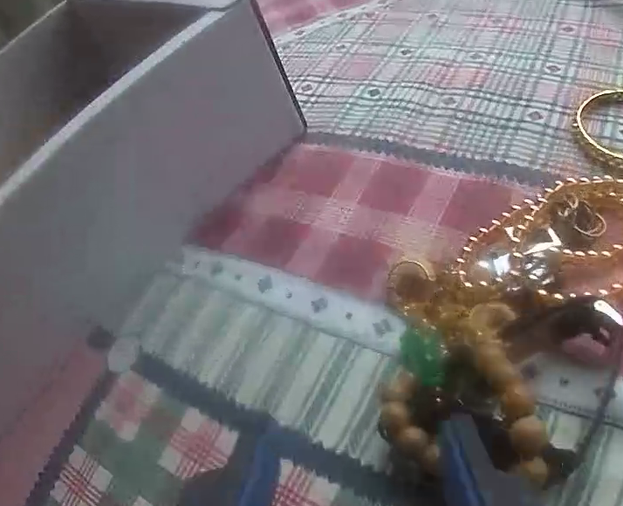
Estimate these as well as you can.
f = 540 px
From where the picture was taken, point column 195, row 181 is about 0.288 m away.
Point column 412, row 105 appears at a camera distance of 0.305 m.
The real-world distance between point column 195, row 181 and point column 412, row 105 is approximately 0.133 m.
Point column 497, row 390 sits 0.153 m from the camera.
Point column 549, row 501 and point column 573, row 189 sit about 0.136 m from each other.
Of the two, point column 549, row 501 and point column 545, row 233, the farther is point column 545, row 233.
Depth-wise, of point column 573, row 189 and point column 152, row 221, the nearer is point column 573, row 189.
